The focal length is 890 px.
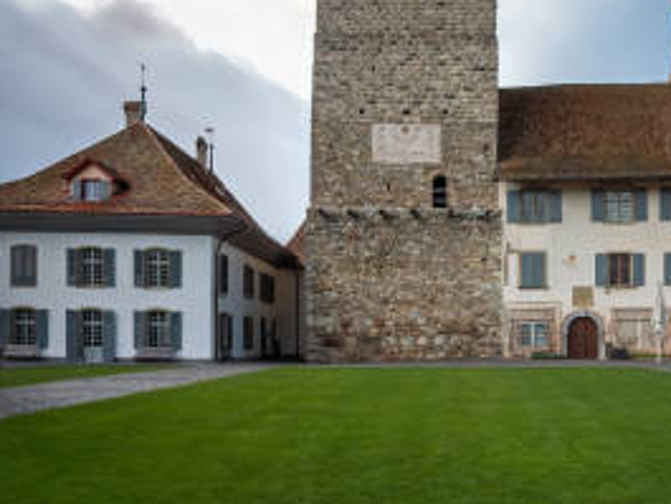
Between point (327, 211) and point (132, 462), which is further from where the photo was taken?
point (327, 211)

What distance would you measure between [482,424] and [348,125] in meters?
24.3

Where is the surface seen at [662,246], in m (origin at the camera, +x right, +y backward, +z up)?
(12.42, -32.63, 0.12)

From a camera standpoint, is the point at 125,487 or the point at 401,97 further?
the point at 401,97

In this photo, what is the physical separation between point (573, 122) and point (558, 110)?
48.1 inches

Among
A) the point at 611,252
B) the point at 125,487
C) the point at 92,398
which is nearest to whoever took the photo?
the point at 125,487

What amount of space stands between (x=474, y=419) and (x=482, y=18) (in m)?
25.1

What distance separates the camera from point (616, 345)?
1298 inches

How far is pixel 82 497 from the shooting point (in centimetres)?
877

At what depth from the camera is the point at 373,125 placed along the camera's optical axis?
117 feet

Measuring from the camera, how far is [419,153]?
35268mm

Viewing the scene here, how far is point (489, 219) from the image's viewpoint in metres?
34.6

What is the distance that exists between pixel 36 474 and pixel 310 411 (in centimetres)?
540

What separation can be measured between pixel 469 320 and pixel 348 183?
23.7ft

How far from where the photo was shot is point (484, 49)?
115 ft

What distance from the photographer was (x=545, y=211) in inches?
1337

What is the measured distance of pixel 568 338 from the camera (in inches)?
1326

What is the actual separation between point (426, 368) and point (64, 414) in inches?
537

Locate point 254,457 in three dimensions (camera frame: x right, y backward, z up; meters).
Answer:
(-0.84, -10.56, -2.25)

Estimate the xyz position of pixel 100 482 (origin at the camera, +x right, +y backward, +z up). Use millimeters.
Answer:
(-2180, -9429, -2177)

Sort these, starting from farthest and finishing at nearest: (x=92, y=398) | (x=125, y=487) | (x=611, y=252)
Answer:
(x=611, y=252) → (x=92, y=398) → (x=125, y=487)

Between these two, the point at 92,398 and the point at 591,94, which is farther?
the point at 591,94

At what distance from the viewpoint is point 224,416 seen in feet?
46.9
